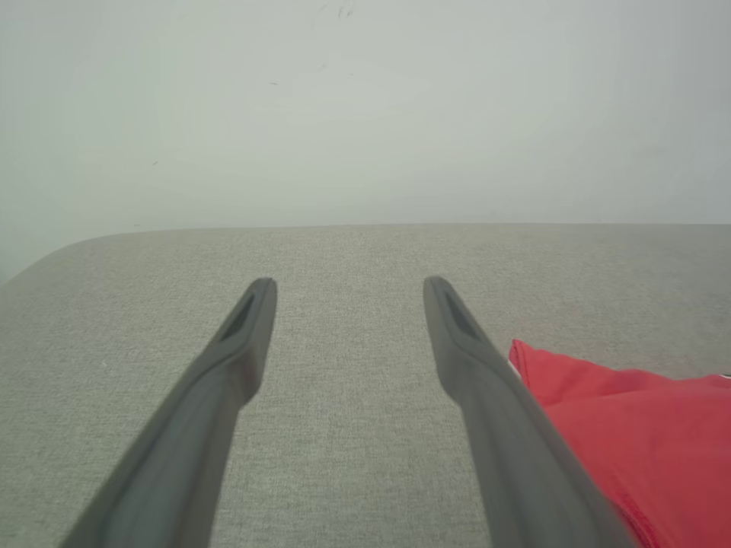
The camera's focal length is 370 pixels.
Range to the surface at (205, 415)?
About 66 mm
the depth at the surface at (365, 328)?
About 306 mm
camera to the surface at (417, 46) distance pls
About 533 mm
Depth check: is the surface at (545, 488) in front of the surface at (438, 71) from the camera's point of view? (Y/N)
Y
